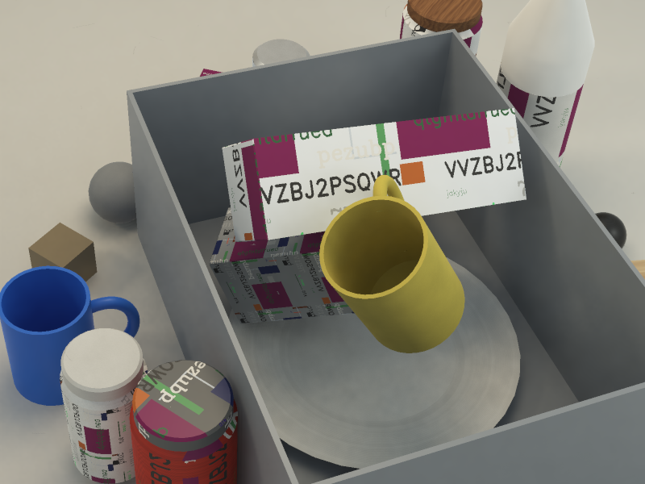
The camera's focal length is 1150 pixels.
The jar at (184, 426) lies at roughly 761 mm from the camera.
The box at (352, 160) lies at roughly 855 mm from the camera.
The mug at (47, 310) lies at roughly 945 mm from the camera.
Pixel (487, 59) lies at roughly 1284 mm from the camera.
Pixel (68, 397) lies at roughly 812 mm from the camera.
